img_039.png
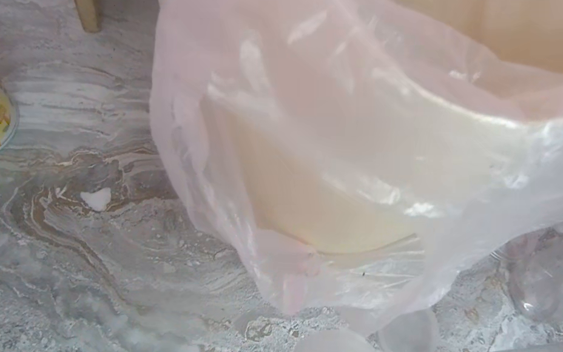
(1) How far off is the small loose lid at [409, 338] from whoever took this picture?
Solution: approx. 33.6 cm
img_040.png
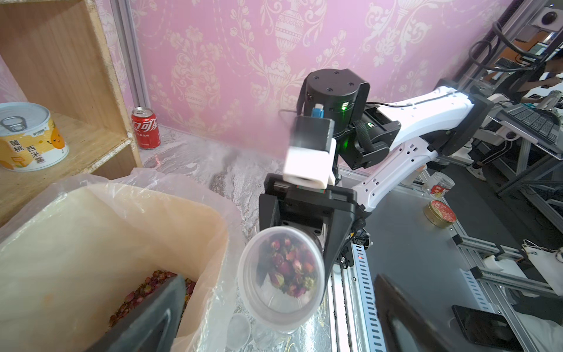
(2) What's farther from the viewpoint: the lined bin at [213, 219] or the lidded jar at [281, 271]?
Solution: the lined bin
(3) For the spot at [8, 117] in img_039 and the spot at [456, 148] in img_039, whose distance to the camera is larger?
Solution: the spot at [8, 117] in img_039
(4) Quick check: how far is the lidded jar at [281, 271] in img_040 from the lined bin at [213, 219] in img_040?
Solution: approx. 16.2 cm
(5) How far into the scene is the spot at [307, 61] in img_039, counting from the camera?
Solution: approx. 9.7 cm
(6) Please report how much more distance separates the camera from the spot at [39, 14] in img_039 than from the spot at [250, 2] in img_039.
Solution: approx. 30.3 cm
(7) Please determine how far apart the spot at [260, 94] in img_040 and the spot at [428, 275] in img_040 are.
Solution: approx. 76.5 cm
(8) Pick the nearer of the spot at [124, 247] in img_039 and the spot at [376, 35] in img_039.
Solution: the spot at [376, 35] in img_039
